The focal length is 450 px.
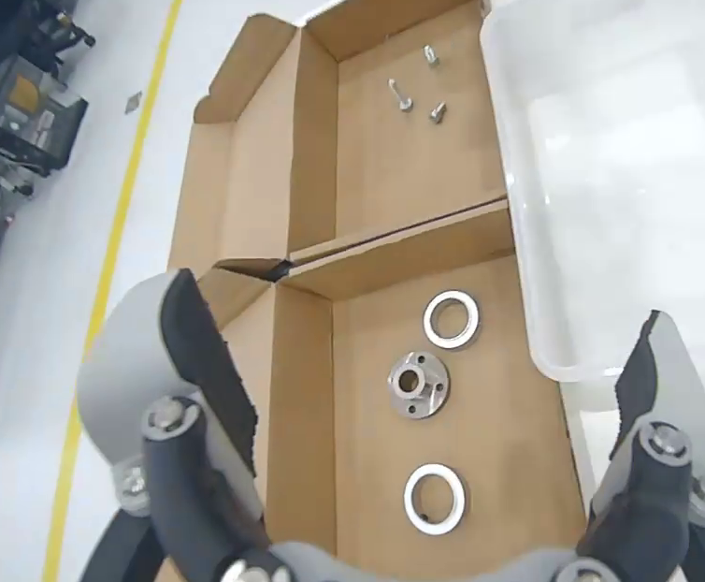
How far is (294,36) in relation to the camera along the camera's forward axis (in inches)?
21.74

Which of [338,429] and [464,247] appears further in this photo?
[338,429]

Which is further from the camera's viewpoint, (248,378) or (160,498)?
(248,378)

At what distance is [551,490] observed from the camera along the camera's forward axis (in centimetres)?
29.2

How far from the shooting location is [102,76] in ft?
9.658

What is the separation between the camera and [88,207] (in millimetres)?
2402

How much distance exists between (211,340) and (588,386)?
0.929 ft

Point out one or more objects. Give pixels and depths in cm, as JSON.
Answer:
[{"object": "hub", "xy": [416, 382], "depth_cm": 37.8}]

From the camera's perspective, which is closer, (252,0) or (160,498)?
(160,498)

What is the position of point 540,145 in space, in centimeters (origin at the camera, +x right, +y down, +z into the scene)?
(17.0, -13.2, 38.6)

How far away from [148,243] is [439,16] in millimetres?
1771

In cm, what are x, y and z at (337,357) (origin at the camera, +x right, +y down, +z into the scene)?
(-1.4, 6.4, 43.6)

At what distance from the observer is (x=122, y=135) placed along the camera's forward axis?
250.1 cm

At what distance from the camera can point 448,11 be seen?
50.6 cm

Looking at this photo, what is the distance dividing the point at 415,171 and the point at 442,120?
6.2cm

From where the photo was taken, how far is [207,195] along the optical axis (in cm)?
65.6

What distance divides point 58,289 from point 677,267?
100.29 inches

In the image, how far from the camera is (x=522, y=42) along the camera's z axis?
360 millimetres
